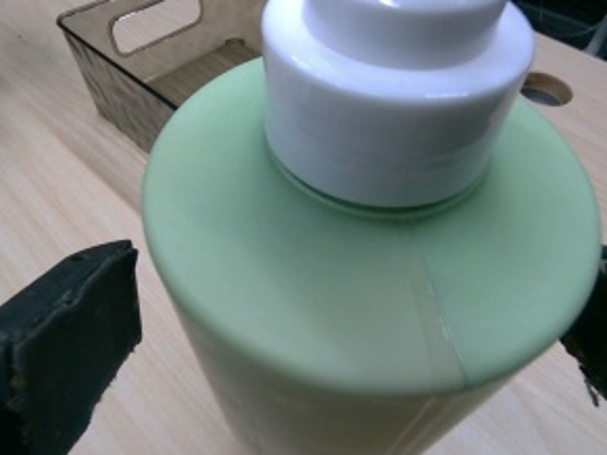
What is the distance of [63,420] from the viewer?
6.8cm

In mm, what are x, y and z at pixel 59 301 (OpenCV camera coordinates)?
(-37, 11, 68)

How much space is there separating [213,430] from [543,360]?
18.0cm

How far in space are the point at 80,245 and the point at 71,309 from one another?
24.1cm

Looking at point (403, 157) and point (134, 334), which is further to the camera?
point (134, 334)

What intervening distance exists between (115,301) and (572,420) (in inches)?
9.49

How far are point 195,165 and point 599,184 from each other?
350mm

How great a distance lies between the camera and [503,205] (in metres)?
0.067

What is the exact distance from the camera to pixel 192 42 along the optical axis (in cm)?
39.5

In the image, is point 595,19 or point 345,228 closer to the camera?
point 345,228

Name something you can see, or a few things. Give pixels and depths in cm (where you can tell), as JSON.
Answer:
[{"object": "basket", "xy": [126, 42]}, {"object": "bottle", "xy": [368, 270], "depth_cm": 6.0}]

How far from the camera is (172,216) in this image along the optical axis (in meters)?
0.065

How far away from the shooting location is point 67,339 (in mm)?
68

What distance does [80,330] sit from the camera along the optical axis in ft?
0.233

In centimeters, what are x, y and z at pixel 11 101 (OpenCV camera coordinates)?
(-23.8, -10.3, 37.0)

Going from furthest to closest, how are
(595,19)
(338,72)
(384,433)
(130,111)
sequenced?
1. (595,19)
2. (130,111)
3. (384,433)
4. (338,72)

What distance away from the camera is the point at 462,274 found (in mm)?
61

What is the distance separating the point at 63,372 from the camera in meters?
0.068
